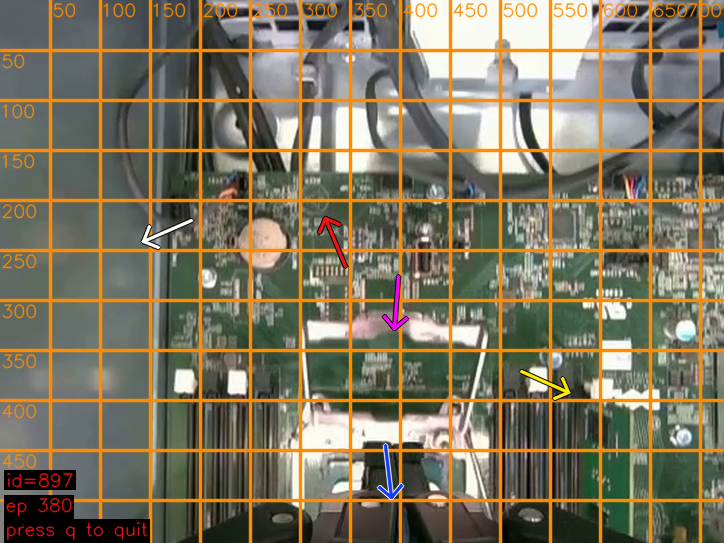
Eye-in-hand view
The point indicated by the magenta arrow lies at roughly 22 cm from the camera.
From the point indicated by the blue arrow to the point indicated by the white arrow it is 14 cm.
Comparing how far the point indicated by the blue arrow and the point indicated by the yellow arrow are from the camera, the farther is the point indicated by the yellow arrow.
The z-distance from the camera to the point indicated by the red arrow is 22 cm.
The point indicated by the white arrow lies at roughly 20 cm from the camera.
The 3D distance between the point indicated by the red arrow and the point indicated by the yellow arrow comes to 12 cm.
